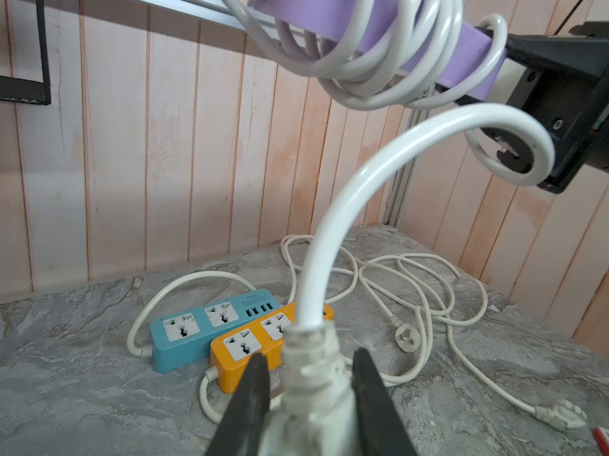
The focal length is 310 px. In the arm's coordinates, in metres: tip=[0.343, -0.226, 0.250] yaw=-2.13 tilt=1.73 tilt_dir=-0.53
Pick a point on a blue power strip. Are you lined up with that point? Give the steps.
Blue power strip: at (182, 333)
Where the gripper would land if lowered straight down: (316, 364)
Gap right in the picture ≈ -0.121 m
Gap up in the picture ≈ 0.224 m
Picture right, in the arm's axes = (cos(yaw), sin(yaw)) = (cos(-2.13), sin(-2.13)) = (-0.531, -0.848)
Picture up, in the arm's axes = (-sin(yaw), cos(yaw)) = (0.848, -0.531)
Move = gap right × picture right + gap up × picture up = -0.121 × (-0.531, -0.848) + 0.224 × (0.848, -0.531) = (0.254, -0.016) m
Target = tip + move = (0.343, -0.226) + (0.254, -0.016) = (0.597, -0.242) m
Length of the move = √(0.254² + (-0.016)²) = 0.255 m
Lined up (within 0.02 m)? 0.255 ≥ 0.02, so no
